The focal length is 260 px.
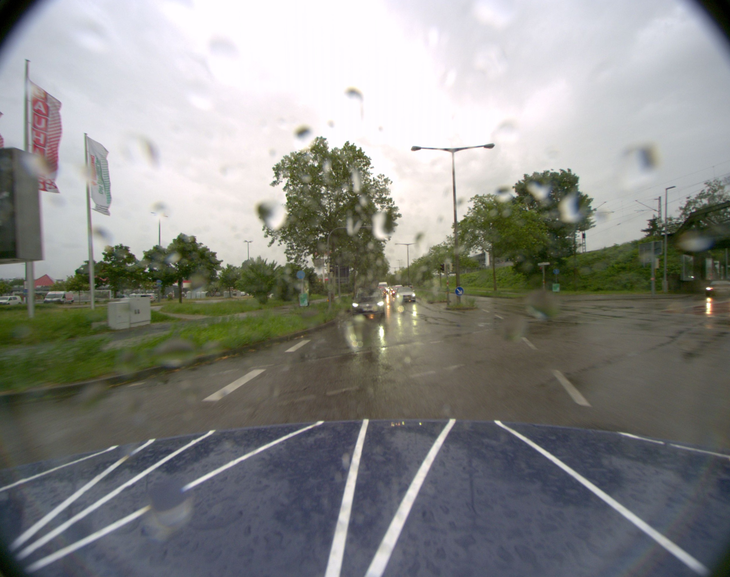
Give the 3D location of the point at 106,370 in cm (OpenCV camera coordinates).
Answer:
(-514, 156, 507)

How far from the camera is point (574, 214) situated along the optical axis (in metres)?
33.8

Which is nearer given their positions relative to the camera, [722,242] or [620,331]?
[620,331]

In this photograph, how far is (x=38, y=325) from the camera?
9.55 m

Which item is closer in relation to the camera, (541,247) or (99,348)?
(99,348)

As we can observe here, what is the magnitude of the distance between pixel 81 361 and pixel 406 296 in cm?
2113

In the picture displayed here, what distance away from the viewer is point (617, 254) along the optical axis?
108ft

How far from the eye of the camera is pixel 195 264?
23936mm

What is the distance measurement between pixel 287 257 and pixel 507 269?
58538mm

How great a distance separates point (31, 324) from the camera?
9700 mm

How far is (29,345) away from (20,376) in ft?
19.5

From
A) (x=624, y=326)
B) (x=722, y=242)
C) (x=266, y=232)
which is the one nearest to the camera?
(x=624, y=326)

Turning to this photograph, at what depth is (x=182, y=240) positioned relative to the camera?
24.3 m

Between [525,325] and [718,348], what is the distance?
15.2ft

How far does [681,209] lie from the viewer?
52919 mm

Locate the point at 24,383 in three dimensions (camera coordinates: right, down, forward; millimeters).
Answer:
(-5948, 1606, 4459)

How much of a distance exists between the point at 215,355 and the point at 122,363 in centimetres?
175

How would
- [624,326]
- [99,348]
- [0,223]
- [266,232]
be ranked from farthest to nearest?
[266,232], [624,326], [0,223], [99,348]

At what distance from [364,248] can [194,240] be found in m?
21.7

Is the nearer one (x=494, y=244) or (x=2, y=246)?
(x=2, y=246)

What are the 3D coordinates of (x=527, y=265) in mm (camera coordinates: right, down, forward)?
(25429, -4012, 40549)

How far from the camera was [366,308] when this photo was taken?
44.2 ft

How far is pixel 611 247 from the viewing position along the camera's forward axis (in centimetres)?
3665
